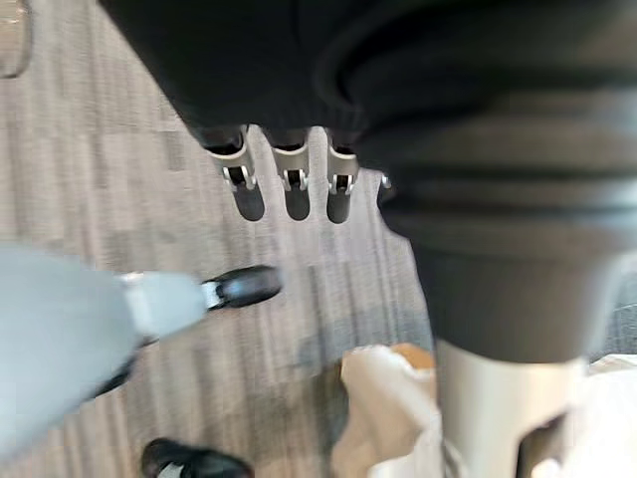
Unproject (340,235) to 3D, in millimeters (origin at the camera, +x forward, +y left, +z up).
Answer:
(600, -27, 25)

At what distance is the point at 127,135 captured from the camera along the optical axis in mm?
553

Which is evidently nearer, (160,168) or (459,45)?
(459,45)

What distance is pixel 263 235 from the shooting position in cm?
57.8

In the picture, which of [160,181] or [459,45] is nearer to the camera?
[459,45]

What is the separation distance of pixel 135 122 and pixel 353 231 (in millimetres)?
452

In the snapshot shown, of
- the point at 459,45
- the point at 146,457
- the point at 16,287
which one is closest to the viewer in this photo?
the point at 459,45

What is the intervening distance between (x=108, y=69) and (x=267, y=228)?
16.09 inches

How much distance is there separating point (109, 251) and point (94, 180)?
13.2 cm

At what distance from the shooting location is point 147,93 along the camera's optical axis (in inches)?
22.00

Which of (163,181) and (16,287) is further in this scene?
(163,181)

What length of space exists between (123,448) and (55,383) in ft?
1.596

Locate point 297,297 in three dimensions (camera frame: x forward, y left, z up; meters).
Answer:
(0.582, 0.058, -0.095)

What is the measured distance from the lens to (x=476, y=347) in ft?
0.233

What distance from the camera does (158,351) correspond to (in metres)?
0.542

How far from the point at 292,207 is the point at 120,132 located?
53.8 cm

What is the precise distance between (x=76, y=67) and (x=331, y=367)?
0.733 m

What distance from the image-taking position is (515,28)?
0.142 ft

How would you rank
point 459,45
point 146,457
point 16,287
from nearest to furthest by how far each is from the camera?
point 459,45
point 16,287
point 146,457

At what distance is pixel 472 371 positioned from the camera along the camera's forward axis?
73 mm

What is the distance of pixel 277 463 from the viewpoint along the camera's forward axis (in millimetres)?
557

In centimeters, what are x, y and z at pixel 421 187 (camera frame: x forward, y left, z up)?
(6.3, -2.0, 1.3)

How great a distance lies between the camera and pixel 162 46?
62mm
